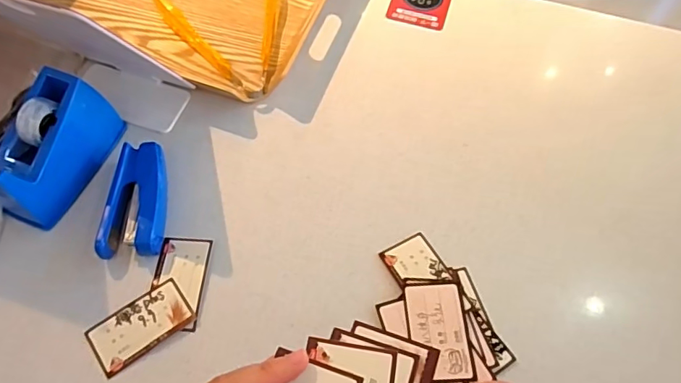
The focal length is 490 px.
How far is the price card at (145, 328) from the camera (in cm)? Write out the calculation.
Edge pixels: (94, 356), (185, 297)
Actual size: about 9.7 cm
Apparent size = sqrt((185 - 94)^2 + (356 - 297)^2) = 108 px
Distance = focal length * actual size / apparent size = 490 * 9.7 / 108 = 44.0 cm
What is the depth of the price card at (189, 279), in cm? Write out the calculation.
Edge pixels: (201, 239), (184, 331)
Actual size: about 8.8 cm
Apparent size = sqrt((201 - 184)^2 + (331 - 239)^2) = 94 px
Distance = focal length * actual size / apparent size = 490 * 8.8 / 94 = 45.9 cm
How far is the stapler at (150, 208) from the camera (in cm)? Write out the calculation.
Edge pixels: (141, 143), (112, 257)
Actual size: about 11.6 cm
Apparent size = sqrt((141 - 112)^2 + (257 - 143)^2) = 118 px
Distance = focal length * actual size / apparent size = 490 * 11.6 / 118 = 48.2 cm
